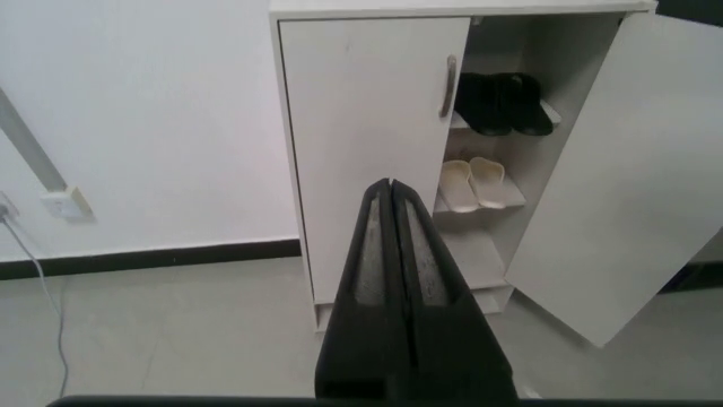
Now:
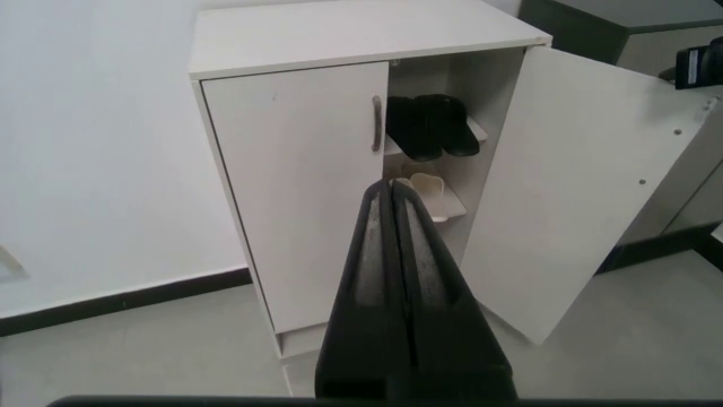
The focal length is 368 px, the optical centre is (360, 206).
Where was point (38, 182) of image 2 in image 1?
[114, 130]
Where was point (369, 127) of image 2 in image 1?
[440, 90]
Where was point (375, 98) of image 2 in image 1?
[450, 59]
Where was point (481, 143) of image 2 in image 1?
[555, 125]
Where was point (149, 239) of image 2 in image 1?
[205, 198]
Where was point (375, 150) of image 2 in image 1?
[442, 117]
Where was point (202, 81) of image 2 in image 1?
[280, 22]
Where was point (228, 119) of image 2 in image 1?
[301, 65]
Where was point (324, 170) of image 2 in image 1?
[388, 132]
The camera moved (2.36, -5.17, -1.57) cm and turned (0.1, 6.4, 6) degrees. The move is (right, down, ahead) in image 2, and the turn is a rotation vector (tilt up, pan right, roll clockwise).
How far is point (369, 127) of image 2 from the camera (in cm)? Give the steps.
Match in image 1: (440, 90)
Lens distortion: small
With the camera's turn undone = (440, 90) rotated by (-0.1, -6.4, -6) degrees = (386, 87)
Disparity in y = 87 - 127 = -40 px
Pixels from centre = 87 - 206 = -119 px
Depth = (focal length * move down - pixels from centre * move ahead) / disparity = (368 * (-5.17) - (-119) * (-1.57)) / (-40) = (-1902.56 - 186.83) / (-40) = -2089.39 / (-40) = 52.2 cm
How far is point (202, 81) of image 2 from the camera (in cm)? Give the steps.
Match in image 1: (280, 22)
Lens distortion: small
With the camera's turn undone = (280, 22) rotated by (-0.1, -6.4, -6) degrees = (216, 28)
Disparity in y = 28 - 81 = -53 px
Pixels from centre = 28 - 206 = -178 px
Depth = (focal length * move down - pixels from centre * move ahead) / disparity = (368 * (-5.17) - (-178) * (-1.57)) / (-53) = (-1902.56 - 279.46) / (-53) = -2182.02 / (-53) = 41.2 cm
